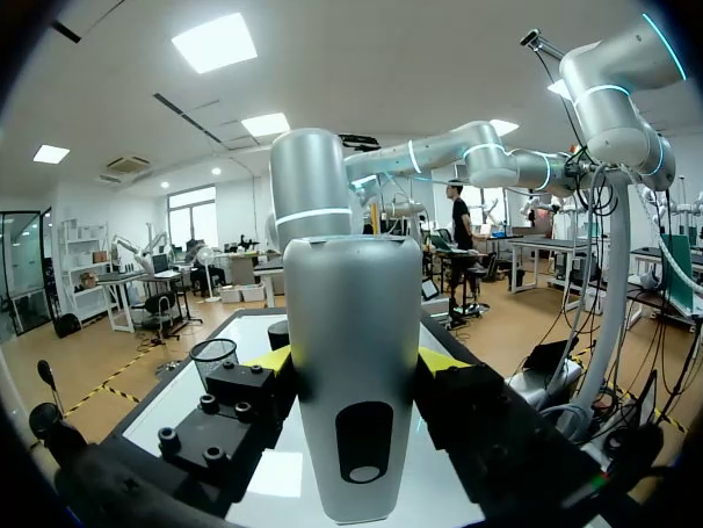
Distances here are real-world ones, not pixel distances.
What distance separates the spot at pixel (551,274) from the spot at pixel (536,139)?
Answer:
2.677 m
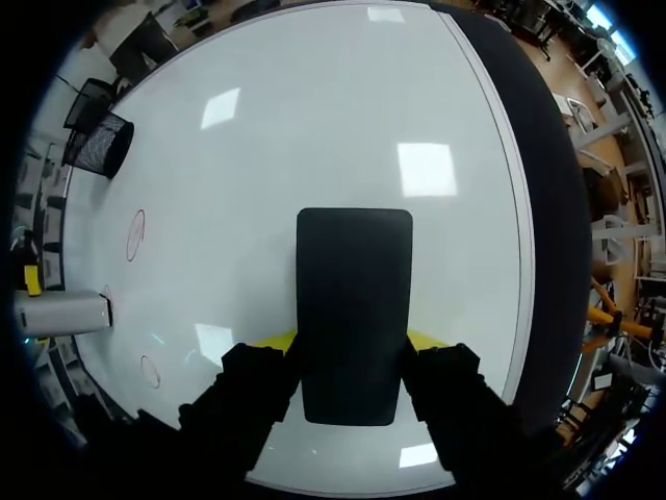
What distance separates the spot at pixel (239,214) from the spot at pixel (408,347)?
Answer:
0.128 m
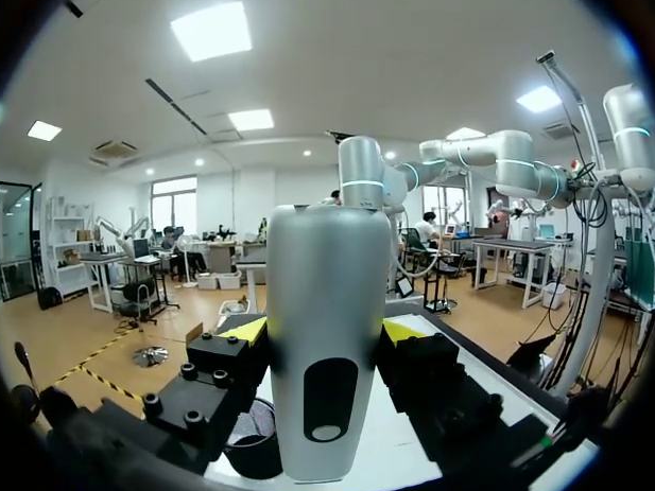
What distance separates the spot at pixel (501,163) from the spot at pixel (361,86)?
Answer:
2.347 m
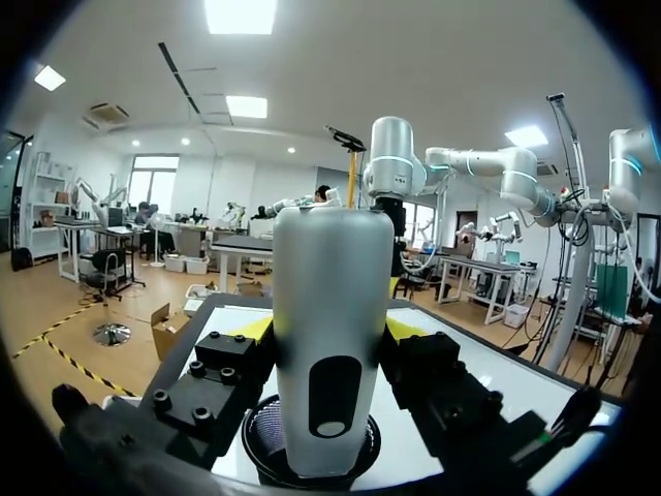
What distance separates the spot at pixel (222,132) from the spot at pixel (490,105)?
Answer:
4.205 m
